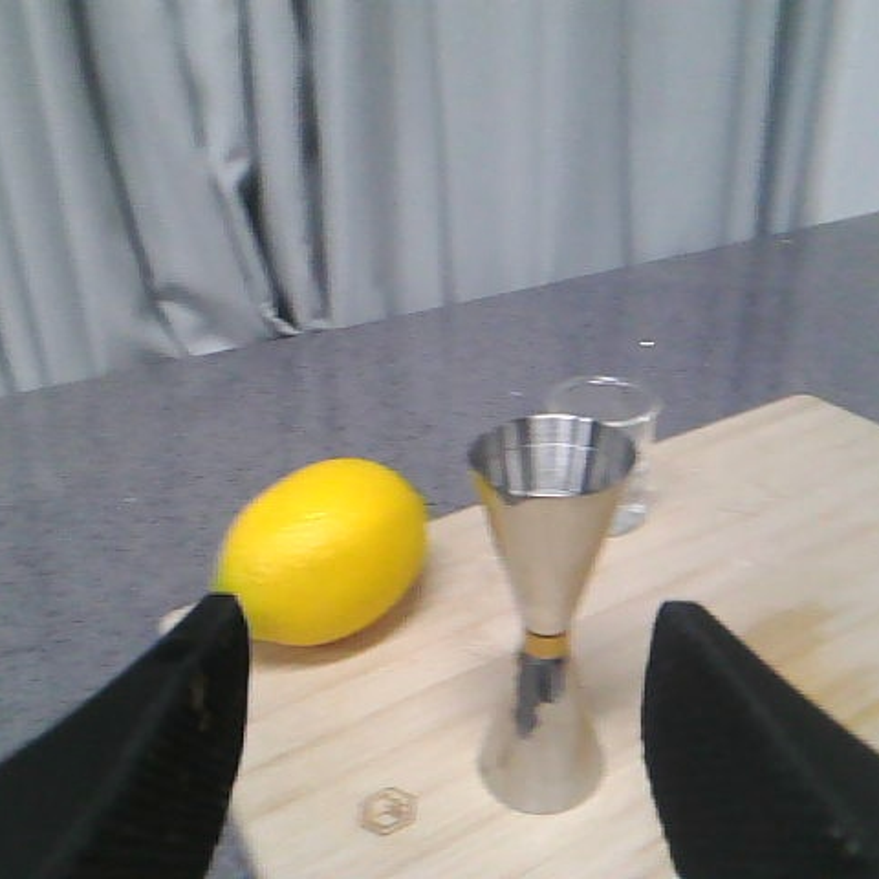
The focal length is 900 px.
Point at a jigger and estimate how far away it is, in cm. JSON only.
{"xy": [548, 471], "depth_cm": 26.5}
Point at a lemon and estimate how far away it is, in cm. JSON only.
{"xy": [325, 550], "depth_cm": 32.7}
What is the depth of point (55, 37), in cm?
56.3
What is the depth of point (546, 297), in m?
0.78
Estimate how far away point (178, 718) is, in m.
0.09
